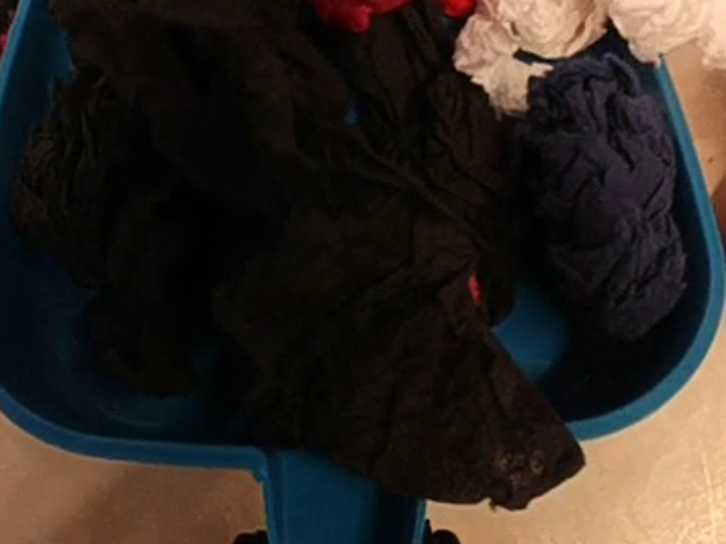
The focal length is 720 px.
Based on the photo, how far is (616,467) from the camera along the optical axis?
146 mm

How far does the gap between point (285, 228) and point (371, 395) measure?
2.2cm

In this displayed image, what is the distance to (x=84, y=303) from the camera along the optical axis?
114mm

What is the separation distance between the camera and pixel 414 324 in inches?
3.20

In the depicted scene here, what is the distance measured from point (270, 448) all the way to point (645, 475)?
0.096 metres

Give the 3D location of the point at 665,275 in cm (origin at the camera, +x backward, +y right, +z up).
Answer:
(-9.8, 4.3, -0.1)

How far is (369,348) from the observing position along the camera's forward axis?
8.2 cm

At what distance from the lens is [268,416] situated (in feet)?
0.274

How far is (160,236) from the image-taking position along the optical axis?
0.326 feet

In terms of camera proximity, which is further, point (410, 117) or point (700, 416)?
point (700, 416)

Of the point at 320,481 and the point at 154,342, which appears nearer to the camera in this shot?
the point at 320,481

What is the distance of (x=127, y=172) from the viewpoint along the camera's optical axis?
9.8 centimetres

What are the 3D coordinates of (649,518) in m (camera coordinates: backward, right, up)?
(-0.142, 0.062, -0.054)

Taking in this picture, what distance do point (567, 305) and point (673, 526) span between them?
71 mm

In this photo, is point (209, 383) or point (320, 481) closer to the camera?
point (320, 481)

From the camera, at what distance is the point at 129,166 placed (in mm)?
98

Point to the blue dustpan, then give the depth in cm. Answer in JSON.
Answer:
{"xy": [7, 328], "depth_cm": 10.0}

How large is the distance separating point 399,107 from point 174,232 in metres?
0.036
